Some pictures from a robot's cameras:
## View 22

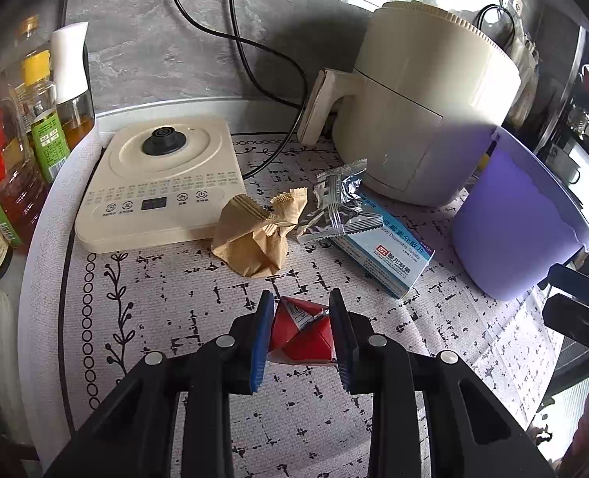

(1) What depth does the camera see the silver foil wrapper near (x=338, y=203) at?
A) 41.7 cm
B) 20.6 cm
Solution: B
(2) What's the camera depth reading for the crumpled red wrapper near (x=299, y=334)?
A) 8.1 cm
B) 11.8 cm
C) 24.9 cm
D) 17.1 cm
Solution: B
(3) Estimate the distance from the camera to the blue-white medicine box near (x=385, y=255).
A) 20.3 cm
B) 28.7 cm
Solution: A
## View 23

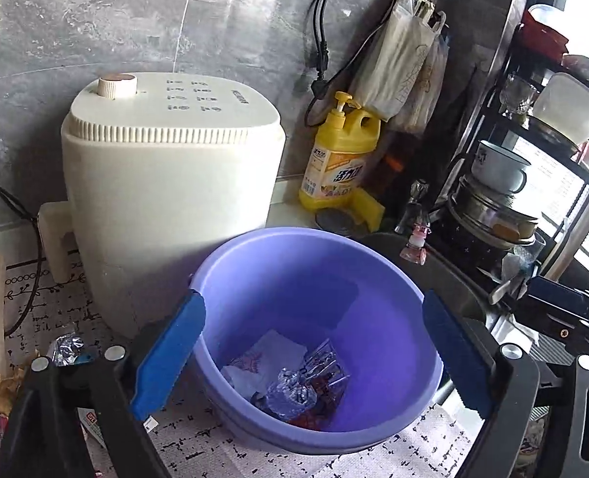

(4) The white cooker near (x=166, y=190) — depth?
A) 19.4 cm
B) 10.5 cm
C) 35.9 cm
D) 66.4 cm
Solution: A
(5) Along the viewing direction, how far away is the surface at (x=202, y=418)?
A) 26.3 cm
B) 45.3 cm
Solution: A
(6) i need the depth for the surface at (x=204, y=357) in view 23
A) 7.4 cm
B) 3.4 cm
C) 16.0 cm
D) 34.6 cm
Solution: C
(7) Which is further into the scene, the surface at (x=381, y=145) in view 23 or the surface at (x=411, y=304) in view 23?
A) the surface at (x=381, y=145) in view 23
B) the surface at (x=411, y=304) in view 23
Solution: A
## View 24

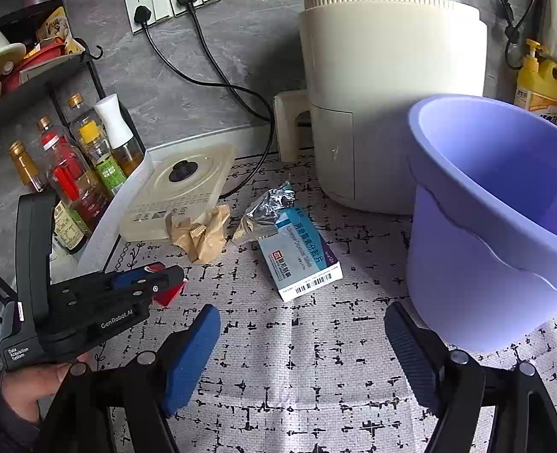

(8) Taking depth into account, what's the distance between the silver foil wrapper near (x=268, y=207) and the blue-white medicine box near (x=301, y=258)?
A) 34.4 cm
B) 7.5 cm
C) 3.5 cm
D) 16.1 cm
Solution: B
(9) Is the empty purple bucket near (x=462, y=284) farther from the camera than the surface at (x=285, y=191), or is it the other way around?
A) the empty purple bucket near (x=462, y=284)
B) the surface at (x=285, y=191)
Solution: B
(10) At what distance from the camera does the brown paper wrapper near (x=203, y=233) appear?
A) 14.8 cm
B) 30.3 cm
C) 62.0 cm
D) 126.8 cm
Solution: B
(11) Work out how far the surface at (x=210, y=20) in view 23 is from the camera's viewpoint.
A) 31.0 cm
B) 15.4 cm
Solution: A
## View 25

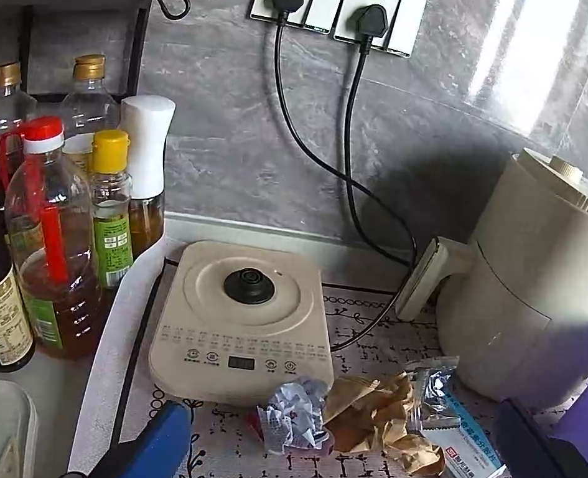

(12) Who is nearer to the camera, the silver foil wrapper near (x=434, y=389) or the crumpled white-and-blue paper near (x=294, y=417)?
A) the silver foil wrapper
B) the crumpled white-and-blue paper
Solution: B
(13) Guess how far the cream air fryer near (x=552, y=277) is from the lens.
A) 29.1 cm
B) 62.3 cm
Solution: A
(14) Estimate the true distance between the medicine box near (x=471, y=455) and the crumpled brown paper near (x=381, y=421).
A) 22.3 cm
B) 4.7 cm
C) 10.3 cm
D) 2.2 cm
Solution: C
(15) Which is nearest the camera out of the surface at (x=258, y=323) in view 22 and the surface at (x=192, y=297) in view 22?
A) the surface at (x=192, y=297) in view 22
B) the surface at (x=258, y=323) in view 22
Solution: B
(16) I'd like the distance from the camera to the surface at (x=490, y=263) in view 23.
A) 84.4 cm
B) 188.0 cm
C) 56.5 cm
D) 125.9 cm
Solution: C
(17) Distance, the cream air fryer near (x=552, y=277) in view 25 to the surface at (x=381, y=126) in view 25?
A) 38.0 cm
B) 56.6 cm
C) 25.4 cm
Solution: C
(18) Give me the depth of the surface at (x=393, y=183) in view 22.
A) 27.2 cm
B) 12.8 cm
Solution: A
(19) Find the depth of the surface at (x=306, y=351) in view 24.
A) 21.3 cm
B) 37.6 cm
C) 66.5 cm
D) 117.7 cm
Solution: A
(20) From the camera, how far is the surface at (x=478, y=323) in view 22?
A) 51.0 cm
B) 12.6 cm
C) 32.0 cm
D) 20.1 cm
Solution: D
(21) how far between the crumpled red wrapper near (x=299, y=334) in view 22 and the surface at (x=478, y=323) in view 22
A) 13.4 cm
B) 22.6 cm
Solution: B
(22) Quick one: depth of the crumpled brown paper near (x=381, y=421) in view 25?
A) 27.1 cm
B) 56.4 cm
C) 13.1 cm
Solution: A
